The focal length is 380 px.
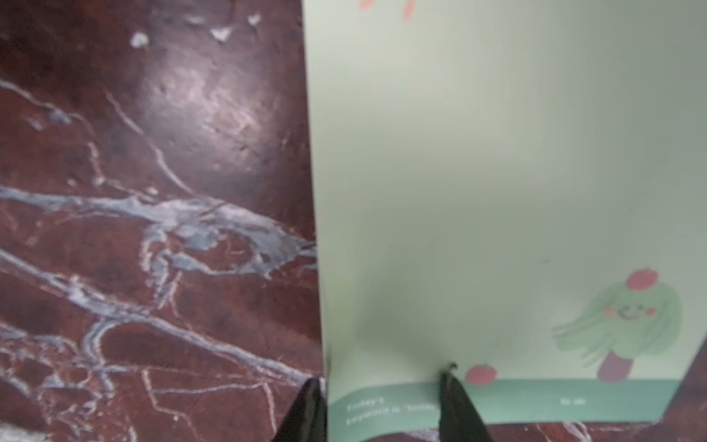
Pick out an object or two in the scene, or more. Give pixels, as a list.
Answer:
- top page [521,139]

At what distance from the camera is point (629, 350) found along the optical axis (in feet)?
0.31

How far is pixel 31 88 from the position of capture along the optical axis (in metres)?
0.08

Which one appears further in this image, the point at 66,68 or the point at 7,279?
the point at 7,279

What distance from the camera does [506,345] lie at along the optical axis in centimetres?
9.2

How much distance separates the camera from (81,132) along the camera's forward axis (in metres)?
0.08

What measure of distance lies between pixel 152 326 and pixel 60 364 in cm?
3.2

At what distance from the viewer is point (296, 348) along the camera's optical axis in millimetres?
115

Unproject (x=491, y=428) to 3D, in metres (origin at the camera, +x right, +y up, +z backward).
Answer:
(0.048, -0.065, -0.135)

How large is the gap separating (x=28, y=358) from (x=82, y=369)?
0.01 metres

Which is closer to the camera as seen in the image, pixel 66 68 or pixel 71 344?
pixel 66 68

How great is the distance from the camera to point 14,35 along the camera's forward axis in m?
0.07

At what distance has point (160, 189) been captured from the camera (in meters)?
0.09

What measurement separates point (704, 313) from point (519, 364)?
46 millimetres

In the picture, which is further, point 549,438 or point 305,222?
point 549,438

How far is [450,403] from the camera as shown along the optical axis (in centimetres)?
8.7

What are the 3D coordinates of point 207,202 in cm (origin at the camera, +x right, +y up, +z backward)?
(-3.3, 0.4, -9.0)

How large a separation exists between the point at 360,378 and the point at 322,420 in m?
0.01
